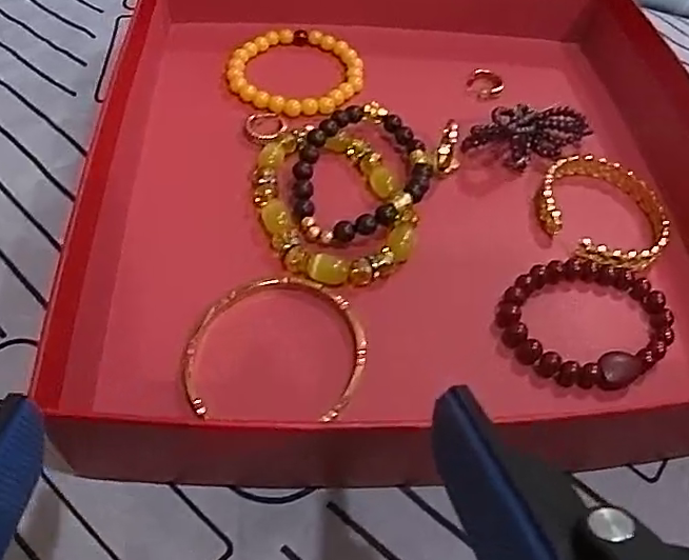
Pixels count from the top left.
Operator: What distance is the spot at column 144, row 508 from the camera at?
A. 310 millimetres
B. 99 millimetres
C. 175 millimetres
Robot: C
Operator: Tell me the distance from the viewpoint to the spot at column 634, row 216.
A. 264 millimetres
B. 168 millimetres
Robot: A
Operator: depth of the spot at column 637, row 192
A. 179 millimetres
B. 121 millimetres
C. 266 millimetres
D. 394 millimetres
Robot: C
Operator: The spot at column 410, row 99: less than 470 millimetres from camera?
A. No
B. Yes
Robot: B
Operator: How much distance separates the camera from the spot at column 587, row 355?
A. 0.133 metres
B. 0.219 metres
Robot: B
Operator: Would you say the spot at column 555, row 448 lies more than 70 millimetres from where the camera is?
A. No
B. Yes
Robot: B
